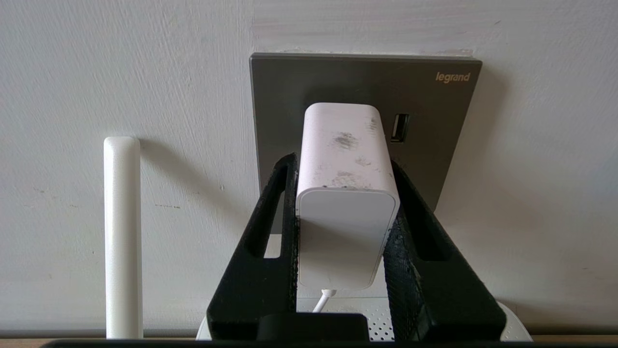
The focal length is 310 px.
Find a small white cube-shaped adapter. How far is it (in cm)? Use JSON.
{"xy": [346, 194], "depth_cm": 9.1}
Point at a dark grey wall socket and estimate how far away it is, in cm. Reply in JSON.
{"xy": [417, 88], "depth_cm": 12.2}
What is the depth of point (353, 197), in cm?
9.1
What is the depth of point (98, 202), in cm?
16.1
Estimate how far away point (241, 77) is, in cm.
12.7
